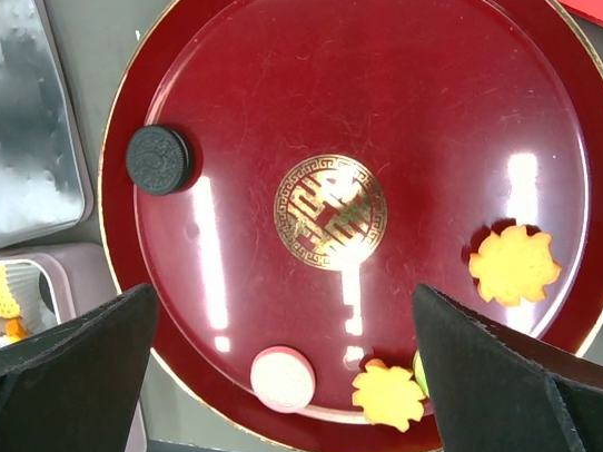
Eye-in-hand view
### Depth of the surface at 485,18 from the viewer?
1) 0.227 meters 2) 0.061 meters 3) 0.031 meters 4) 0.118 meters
1

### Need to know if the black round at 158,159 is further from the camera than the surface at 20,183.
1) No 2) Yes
1

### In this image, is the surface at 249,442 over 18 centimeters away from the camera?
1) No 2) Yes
2

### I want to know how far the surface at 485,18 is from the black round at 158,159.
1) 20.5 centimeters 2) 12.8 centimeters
1

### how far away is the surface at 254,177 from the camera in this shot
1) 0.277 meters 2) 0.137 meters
1

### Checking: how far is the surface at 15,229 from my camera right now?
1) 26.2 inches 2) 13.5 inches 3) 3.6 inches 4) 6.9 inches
2

